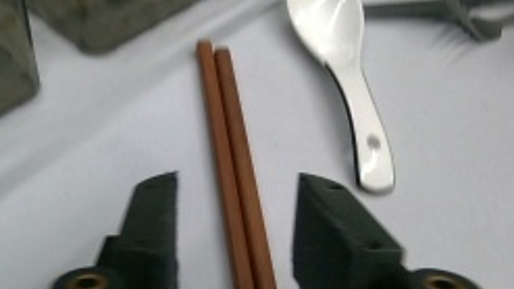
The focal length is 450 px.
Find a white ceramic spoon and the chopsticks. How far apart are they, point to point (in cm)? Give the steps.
White ceramic spoon: pixel (340, 48), depth ≈ 22.5 cm
Chopsticks: pixel (240, 204), depth ≈ 17.7 cm
Offset across the image ≈ 9.3 cm
Depth offset = 22.5 − 17.7 = 4.8 cm
Straight-line distance = √(offset across the image² + depth offset²) = √(9.3² + 4.8²) = 10.5 cm
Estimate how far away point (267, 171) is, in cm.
18.9
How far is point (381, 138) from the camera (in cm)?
19.2
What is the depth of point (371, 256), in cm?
7.3
